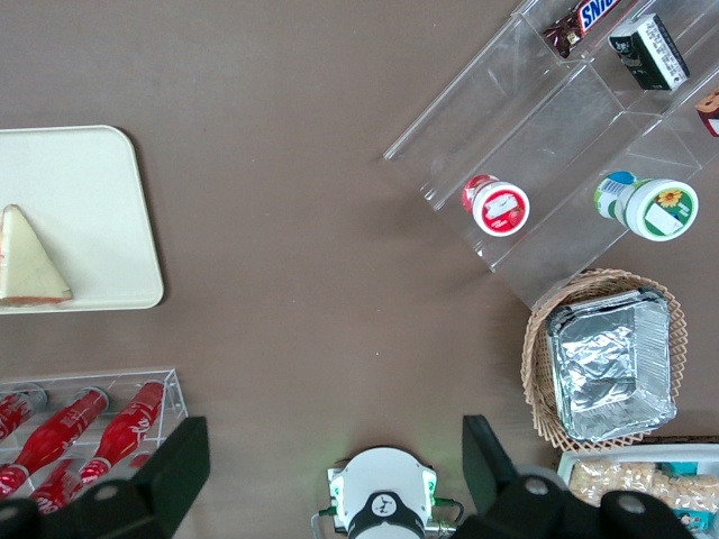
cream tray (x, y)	(89,191)
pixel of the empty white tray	Not in frame.
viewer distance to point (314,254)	24.9 in.
